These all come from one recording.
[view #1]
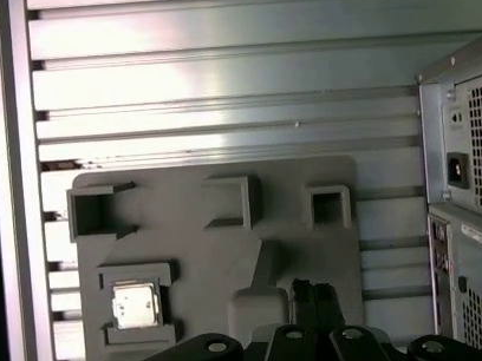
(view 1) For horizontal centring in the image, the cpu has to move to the right.
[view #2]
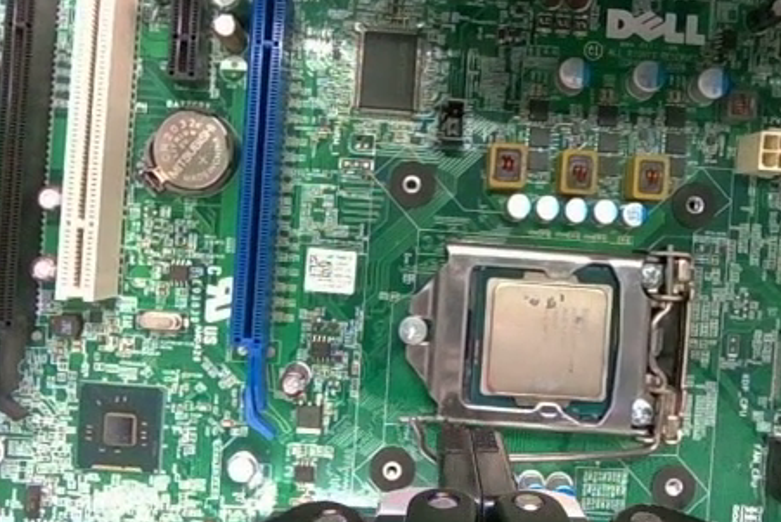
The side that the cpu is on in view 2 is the right.
